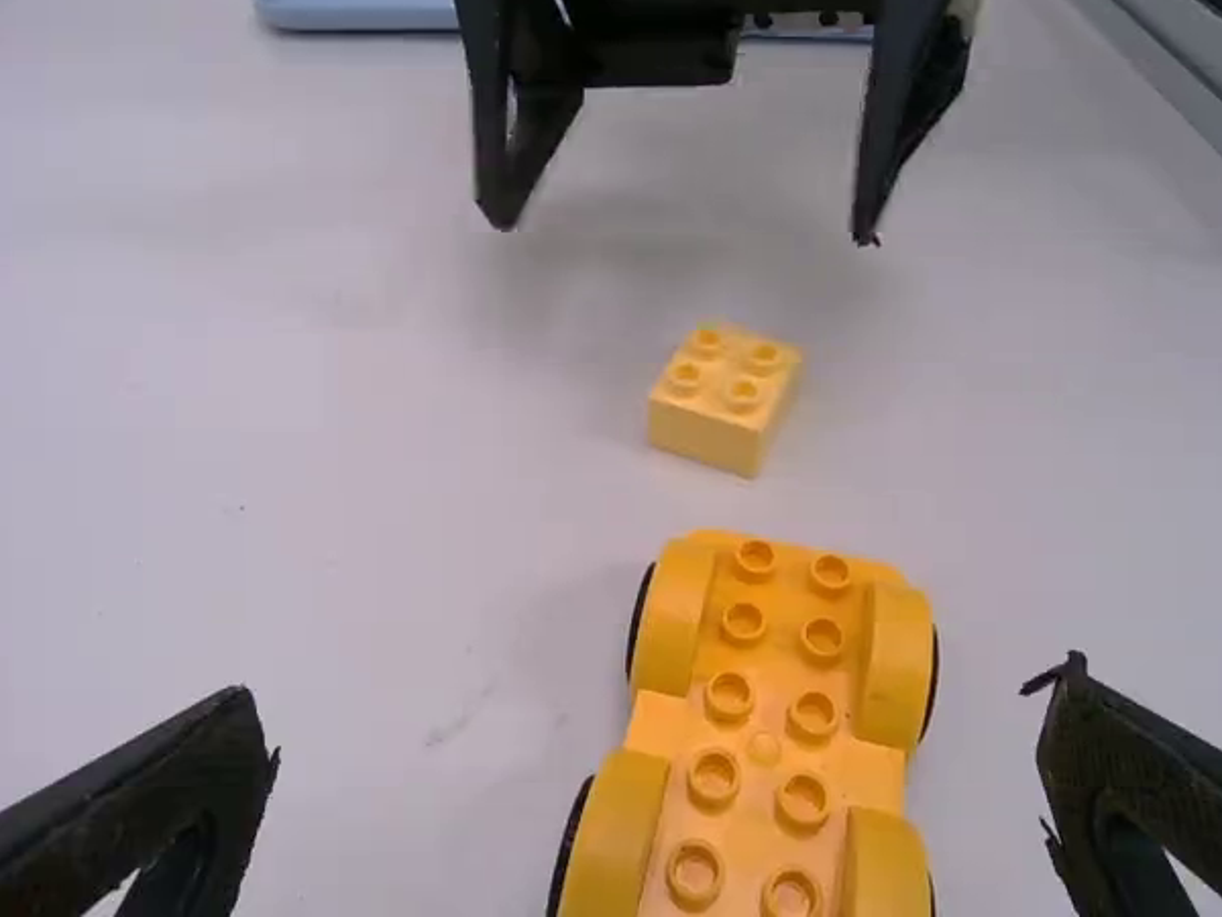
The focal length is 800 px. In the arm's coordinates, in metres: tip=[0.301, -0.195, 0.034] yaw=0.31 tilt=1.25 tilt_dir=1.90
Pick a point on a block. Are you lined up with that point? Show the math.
Block: at (724, 392)
Where the gripper would land if lowered vertically: (667, 858)
Gap right in the picture ≈ 0.016 m
Gap up in the picture ≈ 0.117 m
Picture right, in the arm's axes = (cos(yaw), sin(yaw)) = (cos(0.31), sin(0.31)) = (0.952, 0.305)
Picture up, in the arm's axes = (-sin(yaw), cos(yaw)) = (-0.305, 0.952)
Move = gap right × picture right + gap up × picture up = 0.016 × (0.952, 0.305) + 0.117 × (-0.305, 0.952) = (-0.020, 0.116) m
New position = tip + move = (0.301, -0.195) + (-0.020, 0.116) = (0.281, -0.079) m
Length of the move = √((-0.020)² + 0.116²) = 0.118 m
Lined up (within 0.02 m)? 0.118 ≥ 0.02, so no
